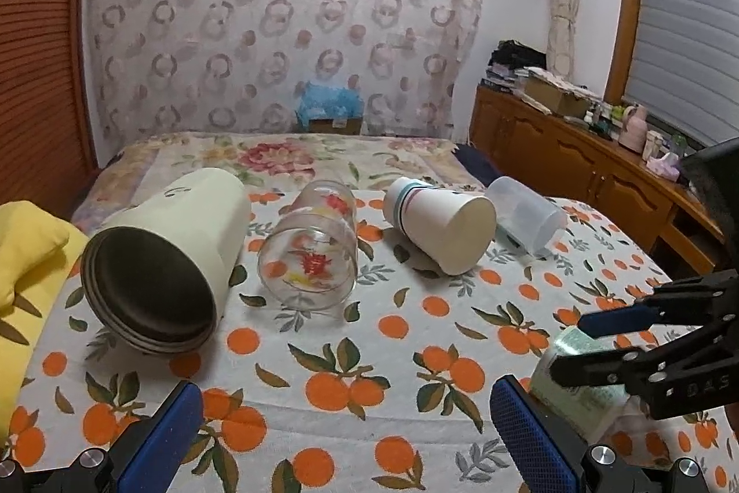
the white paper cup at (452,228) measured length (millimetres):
99
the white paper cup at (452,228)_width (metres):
0.056
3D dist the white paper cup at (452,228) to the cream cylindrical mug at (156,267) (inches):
8.6
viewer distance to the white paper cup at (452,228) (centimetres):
26.0
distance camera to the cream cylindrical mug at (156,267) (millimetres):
227
